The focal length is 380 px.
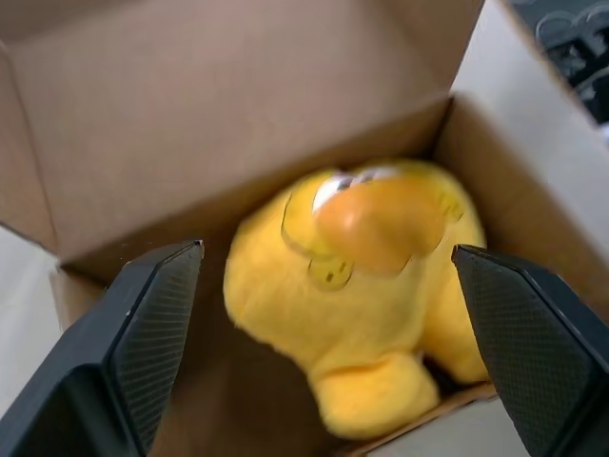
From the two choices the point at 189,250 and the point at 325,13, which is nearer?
the point at 189,250

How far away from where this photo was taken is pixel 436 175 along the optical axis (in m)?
0.15

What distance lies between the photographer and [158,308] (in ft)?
0.23

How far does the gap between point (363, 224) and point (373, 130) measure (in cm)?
4.4

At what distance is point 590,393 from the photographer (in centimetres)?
5.8

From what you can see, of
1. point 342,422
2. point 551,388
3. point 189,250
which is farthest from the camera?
point 342,422

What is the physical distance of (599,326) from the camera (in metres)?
0.06

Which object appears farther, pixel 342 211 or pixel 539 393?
pixel 342 211

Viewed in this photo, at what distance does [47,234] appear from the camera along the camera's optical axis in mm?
140

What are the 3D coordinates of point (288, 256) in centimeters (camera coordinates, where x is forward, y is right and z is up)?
(13.2, -0.5, -0.9)

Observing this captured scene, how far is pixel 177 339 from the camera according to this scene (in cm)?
8.1

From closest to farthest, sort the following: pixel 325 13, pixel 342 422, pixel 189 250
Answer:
pixel 189 250
pixel 342 422
pixel 325 13

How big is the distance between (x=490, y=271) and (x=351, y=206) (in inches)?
2.31

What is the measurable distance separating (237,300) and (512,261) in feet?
0.31

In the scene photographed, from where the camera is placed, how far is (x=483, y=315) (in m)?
0.09

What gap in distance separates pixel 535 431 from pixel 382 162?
0.11 metres

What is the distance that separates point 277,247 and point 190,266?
45mm

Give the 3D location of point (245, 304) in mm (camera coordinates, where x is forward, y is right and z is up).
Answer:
(137, -21, -27)

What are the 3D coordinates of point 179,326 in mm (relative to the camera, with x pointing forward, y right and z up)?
(82, -28, -21)

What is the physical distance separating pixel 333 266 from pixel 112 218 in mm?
87

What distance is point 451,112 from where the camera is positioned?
155 mm

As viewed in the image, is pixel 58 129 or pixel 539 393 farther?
pixel 58 129

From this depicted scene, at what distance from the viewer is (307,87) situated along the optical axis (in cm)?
16.2
